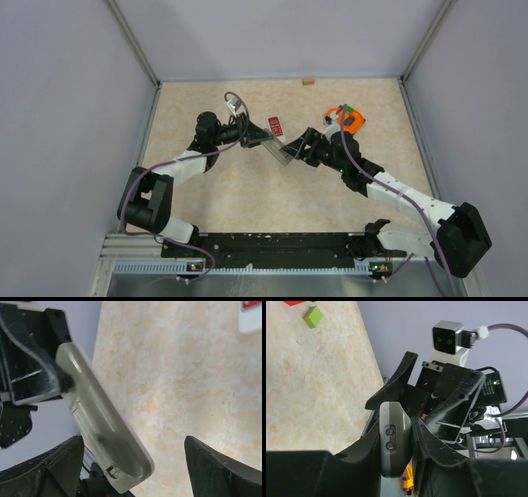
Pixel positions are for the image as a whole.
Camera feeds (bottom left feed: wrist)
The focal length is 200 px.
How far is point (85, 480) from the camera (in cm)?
51.7
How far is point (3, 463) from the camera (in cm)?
66.4
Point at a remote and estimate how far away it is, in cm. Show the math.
Pixel: (99, 425)
Edge pixels: (56, 354), (138, 483)
Apparent size = √((138 − 56)² + (483 − 354)²) = 153 px
Actual size ≈ 12.4 cm
Distance = focal length × actual size / apparent size = 200 × 12.4 / 153 = 16.2 cm
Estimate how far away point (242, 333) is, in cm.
27.9
